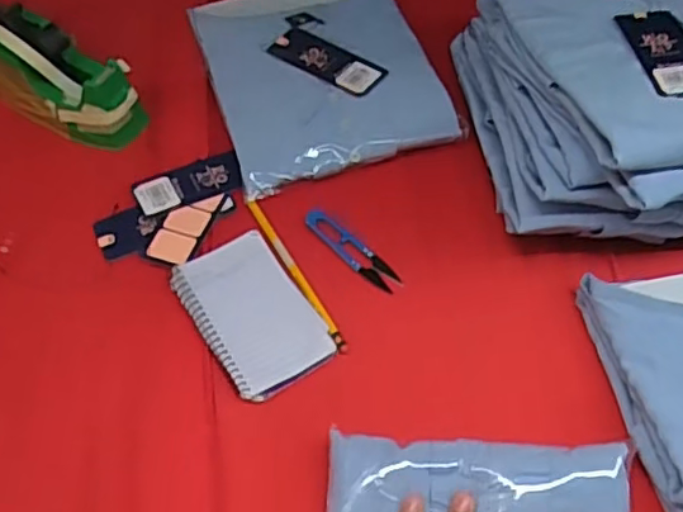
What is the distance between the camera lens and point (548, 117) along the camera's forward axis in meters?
0.584

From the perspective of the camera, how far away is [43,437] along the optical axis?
54.6 centimetres

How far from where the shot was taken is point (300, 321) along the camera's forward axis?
596 millimetres

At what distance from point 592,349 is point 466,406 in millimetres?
117

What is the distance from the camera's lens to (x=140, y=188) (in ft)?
2.202

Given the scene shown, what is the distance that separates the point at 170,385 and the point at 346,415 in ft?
0.458

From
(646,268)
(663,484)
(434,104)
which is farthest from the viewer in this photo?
(434,104)

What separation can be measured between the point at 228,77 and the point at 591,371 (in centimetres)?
43.1

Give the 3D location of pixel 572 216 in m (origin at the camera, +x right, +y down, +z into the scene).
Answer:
(0.184, -0.032, 0.581)

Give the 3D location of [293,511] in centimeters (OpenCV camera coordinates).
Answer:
(-3.4, 17.9, 51.4)

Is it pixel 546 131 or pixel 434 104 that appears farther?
pixel 434 104

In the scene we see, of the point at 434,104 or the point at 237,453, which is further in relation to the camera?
the point at 434,104

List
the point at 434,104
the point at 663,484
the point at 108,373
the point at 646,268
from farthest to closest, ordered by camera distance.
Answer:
the point at 434,104 > the point at 646,268 > the point at 108,373 > the point at 663,484

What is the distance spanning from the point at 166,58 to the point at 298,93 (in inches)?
6.43

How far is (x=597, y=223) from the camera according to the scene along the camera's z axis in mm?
581

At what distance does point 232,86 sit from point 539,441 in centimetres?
43.2

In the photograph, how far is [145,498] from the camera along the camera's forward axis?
0.525m

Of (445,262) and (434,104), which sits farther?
(434,104)

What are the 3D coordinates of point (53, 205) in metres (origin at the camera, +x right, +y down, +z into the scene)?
(-0.261, -0.045, 0.671)

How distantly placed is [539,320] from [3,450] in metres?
0.420

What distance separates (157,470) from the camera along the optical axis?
1.763 feet

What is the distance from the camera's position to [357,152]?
26.34 inches

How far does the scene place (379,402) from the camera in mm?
549
